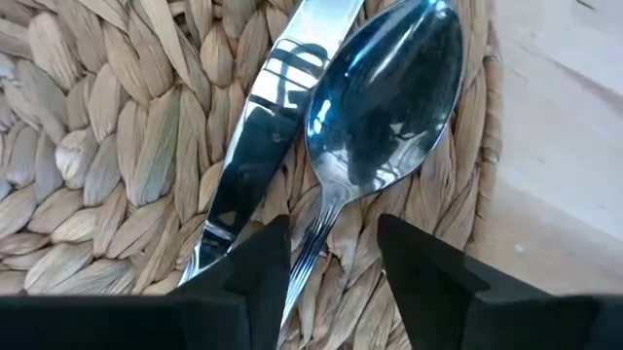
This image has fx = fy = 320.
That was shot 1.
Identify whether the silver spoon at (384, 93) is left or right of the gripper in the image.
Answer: Right
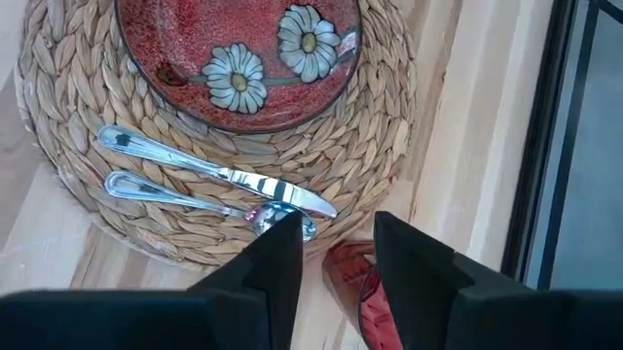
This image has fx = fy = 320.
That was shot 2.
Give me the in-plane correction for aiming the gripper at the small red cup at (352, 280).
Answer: Right 20mm, down 99mm
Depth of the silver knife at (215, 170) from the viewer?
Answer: Approximately 281mm
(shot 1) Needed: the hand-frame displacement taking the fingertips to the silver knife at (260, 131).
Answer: Left 27mm, up 33mm, forward 5mm
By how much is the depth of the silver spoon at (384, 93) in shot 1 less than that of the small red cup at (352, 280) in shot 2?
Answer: 141mm
